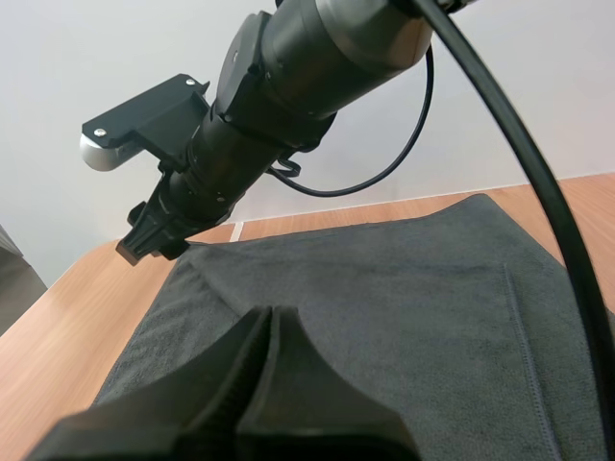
(1) How much distance separates the camera from pixel [350, 186]?
Solution: 47.9 centimeters
(2) Would you say pixel [270, 109] is behind the towel seen at [384, 307], depth-wise, from the camera's view? Yes or no?
Solution: no
(3) how far away is pixel [187, 287] from the camera in this shot
Solution: 39.0 centimeters
(4) In this photo, does pixel [446, 72] lie less than 70 centimeters from the point the shot was taken from? Yes or no?
Solution: yes
